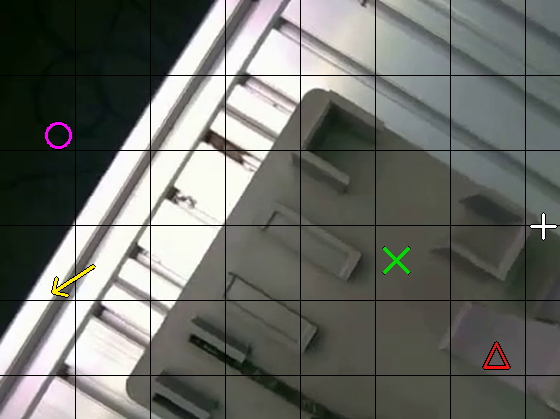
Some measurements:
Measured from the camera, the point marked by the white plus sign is 32 centimetres away.
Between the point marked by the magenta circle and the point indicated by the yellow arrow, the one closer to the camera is the point indicated by the yellow arrow.
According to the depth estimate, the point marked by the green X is 32 centimetres from the camera.
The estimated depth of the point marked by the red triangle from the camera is 24 centimetres.
